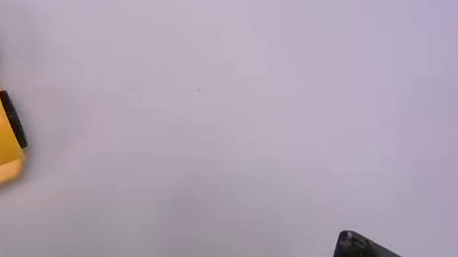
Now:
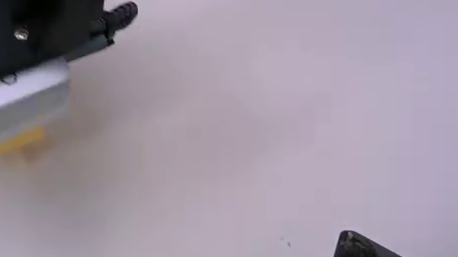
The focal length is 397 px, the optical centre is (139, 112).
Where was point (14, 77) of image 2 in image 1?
moved
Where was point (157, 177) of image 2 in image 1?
out of view
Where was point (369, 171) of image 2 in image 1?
out of view
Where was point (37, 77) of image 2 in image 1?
moved
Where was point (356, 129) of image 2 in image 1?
out of view
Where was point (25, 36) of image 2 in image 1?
moved
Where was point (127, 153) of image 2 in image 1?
out of view
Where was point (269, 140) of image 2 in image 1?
out of view
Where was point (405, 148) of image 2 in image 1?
out of view
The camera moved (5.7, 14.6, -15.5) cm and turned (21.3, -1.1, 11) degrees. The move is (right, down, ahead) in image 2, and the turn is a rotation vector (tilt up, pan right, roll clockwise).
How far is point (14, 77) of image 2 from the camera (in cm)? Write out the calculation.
In image 1: it moved, so can't triangulate
Estimated depth ~ 14.0 cm
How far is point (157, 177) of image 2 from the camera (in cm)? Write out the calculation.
In image 1: out of view, so can't triangulate
Estimated depth ~ 25.1 cm
